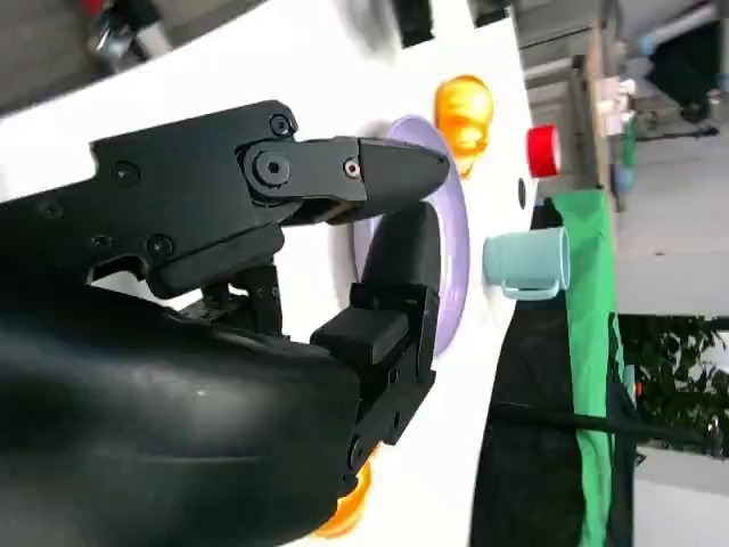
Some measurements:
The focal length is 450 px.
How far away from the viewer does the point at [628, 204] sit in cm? approx. 267 cm
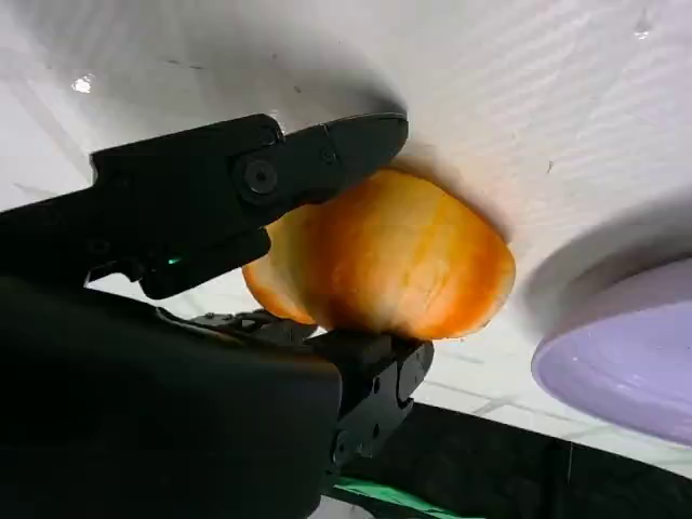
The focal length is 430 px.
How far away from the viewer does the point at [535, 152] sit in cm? approx. 12 cm
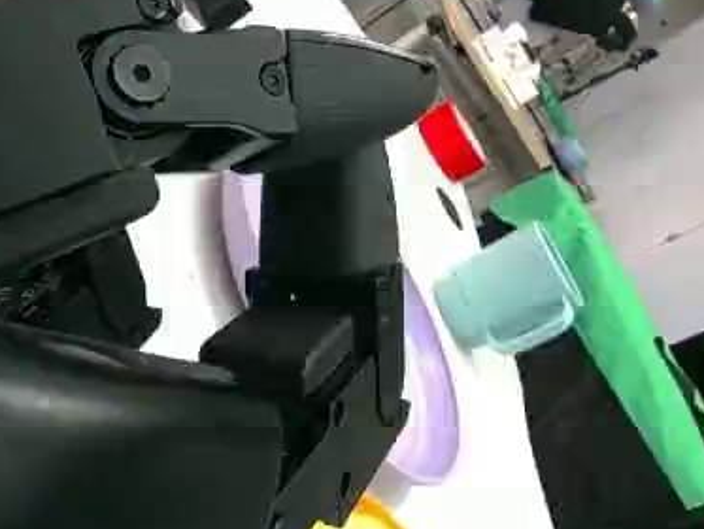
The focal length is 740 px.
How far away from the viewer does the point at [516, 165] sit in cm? approx. 218 cm
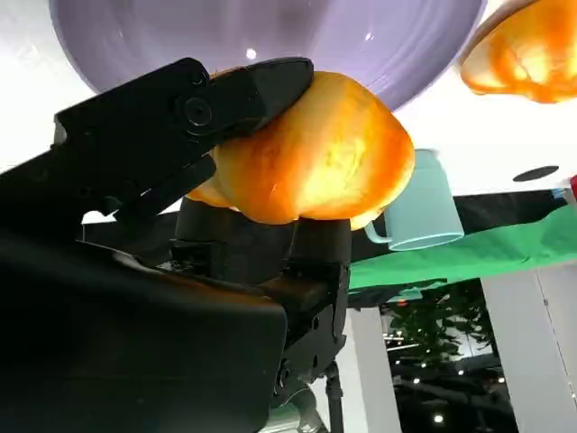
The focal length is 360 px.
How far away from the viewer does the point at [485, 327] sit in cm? approx. 374 cm
